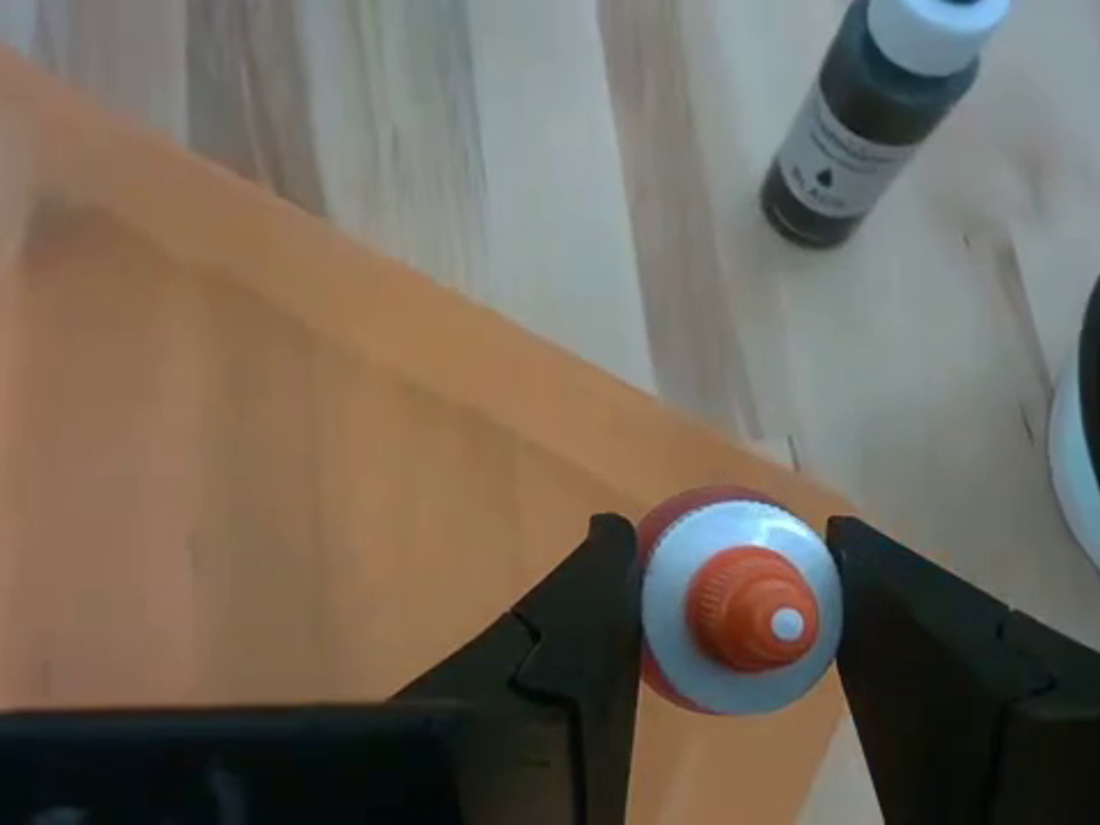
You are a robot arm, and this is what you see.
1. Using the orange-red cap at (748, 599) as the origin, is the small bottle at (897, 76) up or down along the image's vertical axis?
Up.
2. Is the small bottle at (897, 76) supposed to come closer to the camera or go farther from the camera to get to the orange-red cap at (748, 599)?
Closer.
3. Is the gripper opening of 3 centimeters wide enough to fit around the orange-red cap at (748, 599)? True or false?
True.
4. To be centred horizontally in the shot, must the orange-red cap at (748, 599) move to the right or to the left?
Left.
